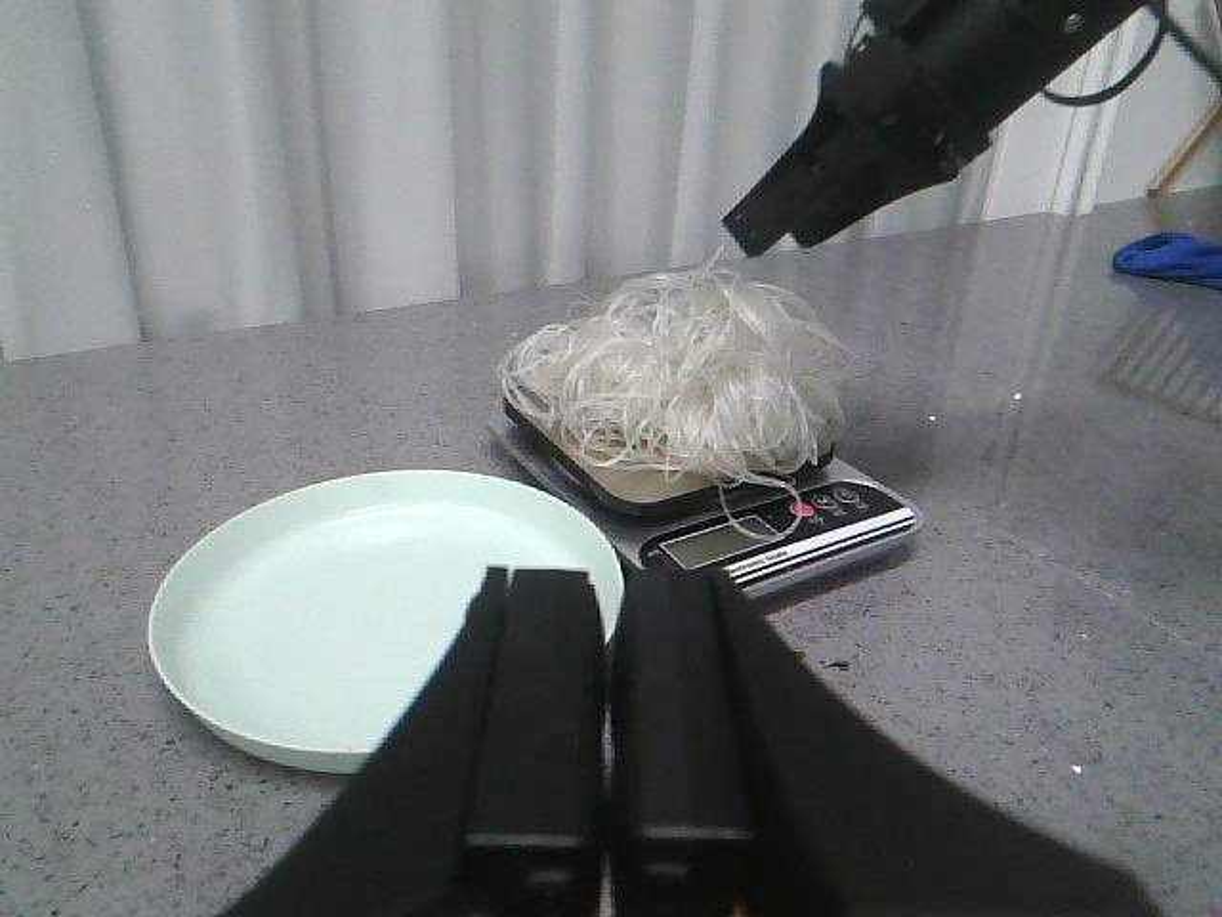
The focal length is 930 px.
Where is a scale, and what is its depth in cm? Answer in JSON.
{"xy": [663, 524], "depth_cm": 42.6}
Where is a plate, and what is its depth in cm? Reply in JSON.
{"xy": [298, 629], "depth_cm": 38.0}
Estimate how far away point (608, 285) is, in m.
0.829
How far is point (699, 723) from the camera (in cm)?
8.8
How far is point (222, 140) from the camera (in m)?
0.644
